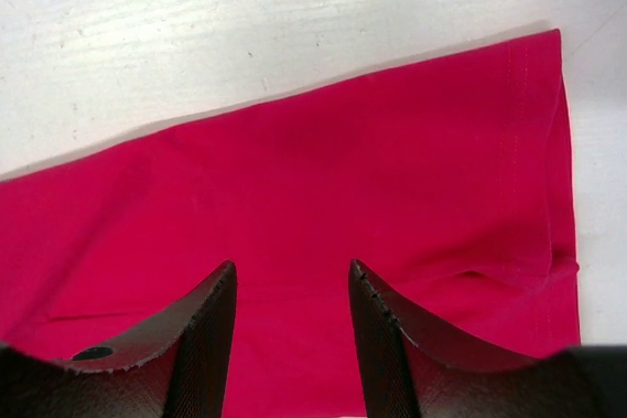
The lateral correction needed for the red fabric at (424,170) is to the right.
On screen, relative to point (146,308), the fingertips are higher.
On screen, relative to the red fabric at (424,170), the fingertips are lower.
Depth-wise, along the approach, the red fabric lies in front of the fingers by 8.2 cm.
